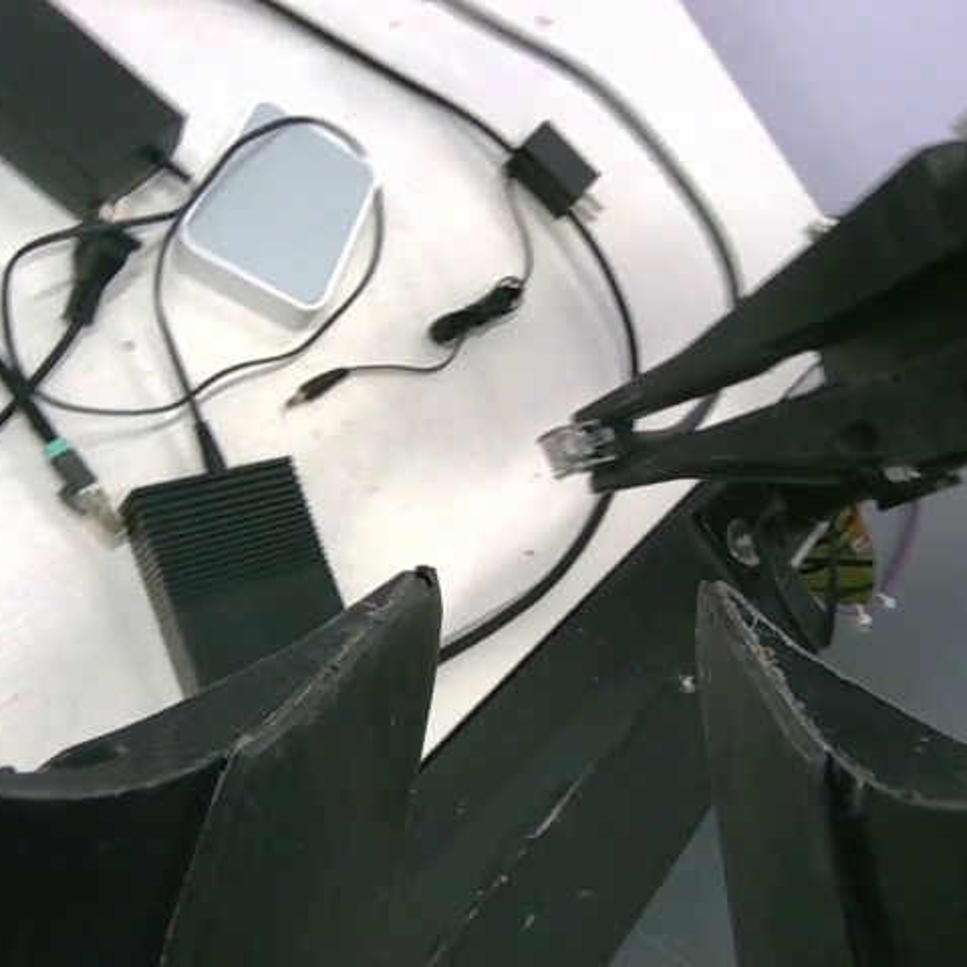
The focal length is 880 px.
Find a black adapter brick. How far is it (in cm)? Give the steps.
Position in the image: (232, 569)
Opposite edges: (150, 596), (317, 536)
Apparent size = sqrt((317 - 150)^2 + (596 - 536)^2) = 177 px
Actual size: about 6.7 cm
Depth = focal length * actual size / apparent size = 880 * 6.7 / 177 = 33.3 cm
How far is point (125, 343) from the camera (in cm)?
37.1
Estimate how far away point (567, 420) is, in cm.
50.6
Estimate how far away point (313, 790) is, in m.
0.087
